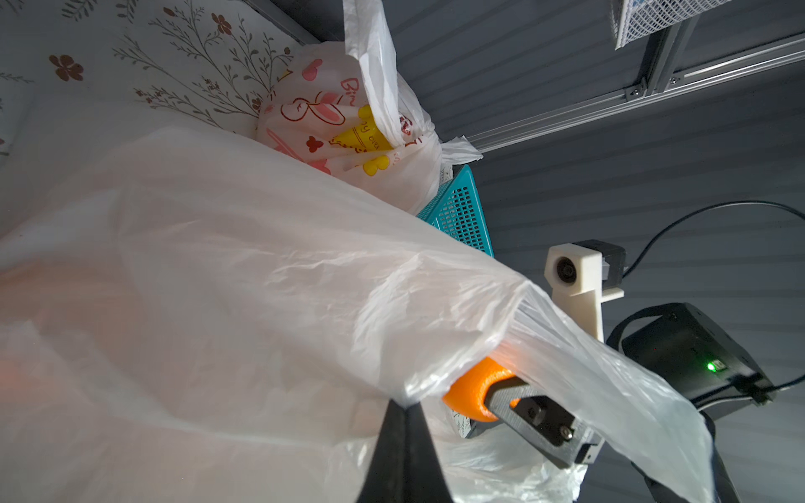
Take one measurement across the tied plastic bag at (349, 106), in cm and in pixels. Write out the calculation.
True span ≈ 22.9 cm
Opposite edges: (299, 49), (430, 199)
Span in pixels = √((430 - 299)² + (199 - 49)²) = 199 px
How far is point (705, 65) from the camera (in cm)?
53.3
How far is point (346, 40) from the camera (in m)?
0.16
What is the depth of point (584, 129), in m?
0.67
